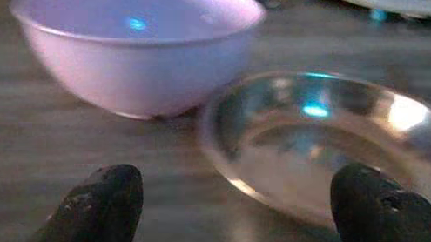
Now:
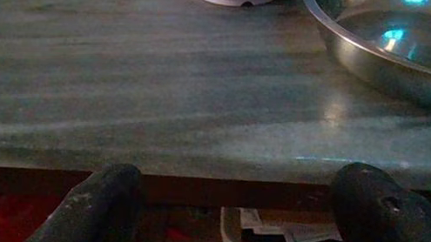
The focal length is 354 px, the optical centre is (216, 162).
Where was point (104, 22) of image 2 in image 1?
out of view
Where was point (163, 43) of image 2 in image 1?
[58, 167]
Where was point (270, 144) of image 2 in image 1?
out of view
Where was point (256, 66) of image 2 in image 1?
[157, 194]
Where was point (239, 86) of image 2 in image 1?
hidden
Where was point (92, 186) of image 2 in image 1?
on the gripper
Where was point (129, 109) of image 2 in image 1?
out of view
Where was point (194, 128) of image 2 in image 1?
out of view
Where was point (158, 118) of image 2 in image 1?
out of view
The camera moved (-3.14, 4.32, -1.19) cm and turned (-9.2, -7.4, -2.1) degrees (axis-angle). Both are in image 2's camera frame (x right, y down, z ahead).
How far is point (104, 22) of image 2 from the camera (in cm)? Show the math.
Same point in image 1: out of view, so can't triangulate
Depth by eye ≈ 25.1 cm
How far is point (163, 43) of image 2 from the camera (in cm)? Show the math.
Same point in image 1: (58, 167)
Lens distortion: small
With the camera's turn undone = (58, 167) rotated by (9.2, 7.4, 2.1) degrees = (110, 106)
Parallax in y = 106 − 43 = 63 px
Pixels from centre = 106 − 162 = -56 px
Depth = (focal length × move down − pixels from centre × move ahead) / parallax = (354 × 4.32 − (-56) × (-1.19)) / 63 = (1529.28 − 66.64) / 63 = 1462.64 / 63 = 23.2 cm
